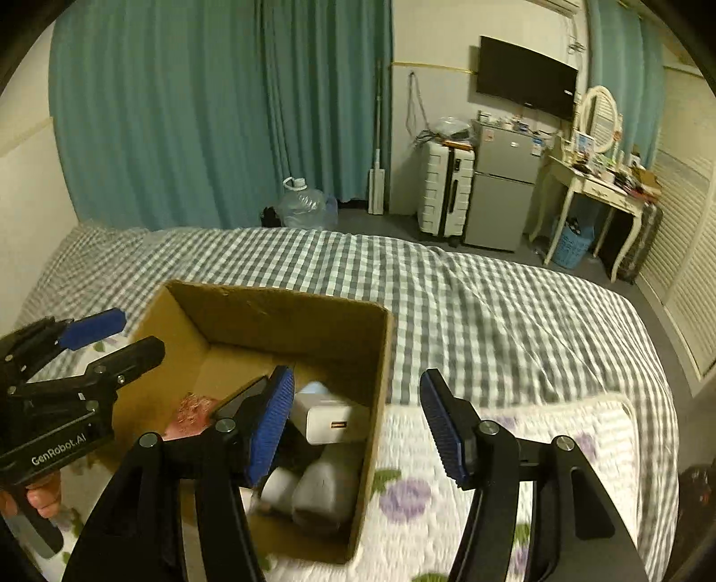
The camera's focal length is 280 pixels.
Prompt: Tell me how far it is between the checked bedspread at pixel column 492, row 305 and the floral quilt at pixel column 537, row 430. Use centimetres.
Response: 17.3 centimetres

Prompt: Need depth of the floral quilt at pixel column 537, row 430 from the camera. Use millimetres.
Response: 214 millimetres

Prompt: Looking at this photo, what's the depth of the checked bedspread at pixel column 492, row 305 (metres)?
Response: 0.333 metres

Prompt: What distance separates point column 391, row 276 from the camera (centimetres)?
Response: 35.7 centimetres

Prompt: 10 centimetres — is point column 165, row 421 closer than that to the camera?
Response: No

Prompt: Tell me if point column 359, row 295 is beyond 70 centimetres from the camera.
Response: No

